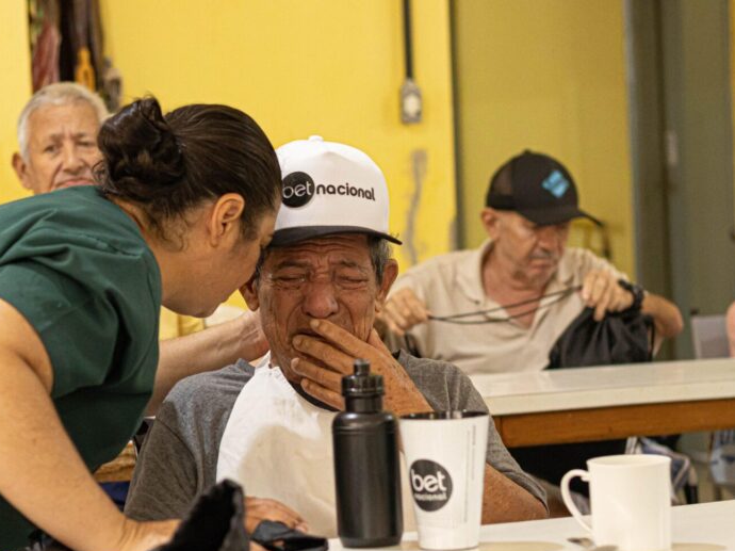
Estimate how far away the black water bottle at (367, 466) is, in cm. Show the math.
Edge pixels: (360, 361), (372, 548)
True span ≈ 19.8 cm
Span in pixels = √((372 − 360)² + (548 − 361)²) = 187 px
Focal length ≈ 3270 px
Distance from the camera = focal length × true span ÷ span in pixels = 3270 × 19.8 ÷ 187 = 346.2 cm
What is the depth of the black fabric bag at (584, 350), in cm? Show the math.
Edge pixels: (625, 309), (556, 484)
True span ≈ 39.0 cm
Span in pixels = √((625 − 556)² + (484 − 309)²) = 188 px
Distance from the camera = focal length × true span ÷ span in pixels = 3270 × 39.0 ÷ 188 = 678.4 cm
